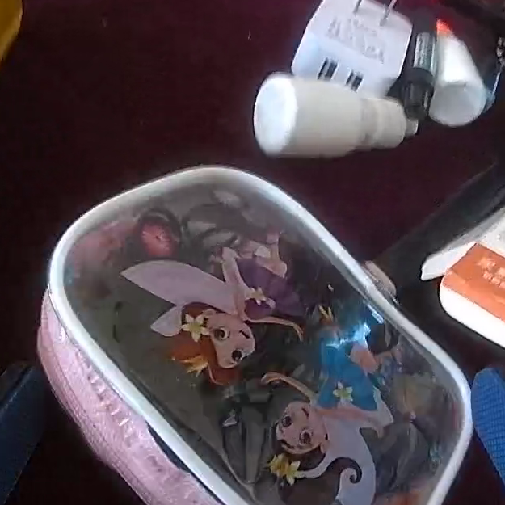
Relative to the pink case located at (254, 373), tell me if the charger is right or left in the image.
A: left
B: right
B
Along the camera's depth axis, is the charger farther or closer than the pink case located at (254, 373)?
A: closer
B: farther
B
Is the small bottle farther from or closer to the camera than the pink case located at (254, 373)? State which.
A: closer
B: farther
B
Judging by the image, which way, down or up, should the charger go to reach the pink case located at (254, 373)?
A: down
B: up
A
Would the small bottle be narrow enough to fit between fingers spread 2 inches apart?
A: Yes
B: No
A
